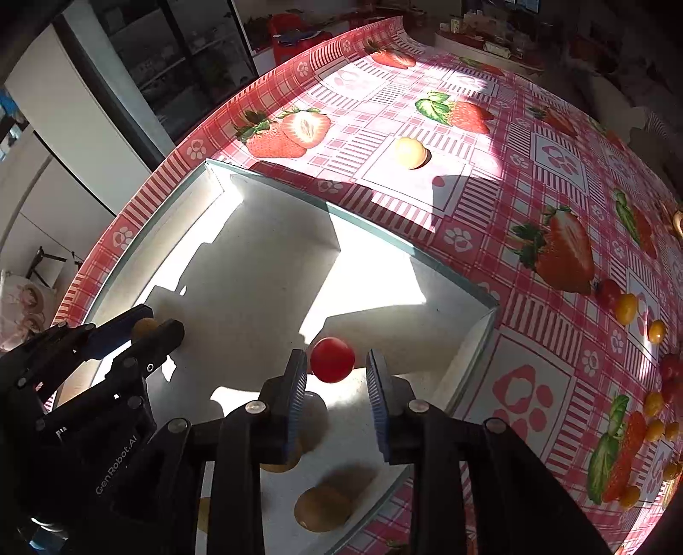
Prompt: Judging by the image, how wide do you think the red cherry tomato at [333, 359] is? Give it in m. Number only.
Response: 0.021

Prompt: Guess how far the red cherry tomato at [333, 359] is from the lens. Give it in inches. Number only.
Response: 4.5

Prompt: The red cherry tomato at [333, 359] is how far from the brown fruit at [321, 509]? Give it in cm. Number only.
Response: 7.1

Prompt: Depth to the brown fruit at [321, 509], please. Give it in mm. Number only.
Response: 85

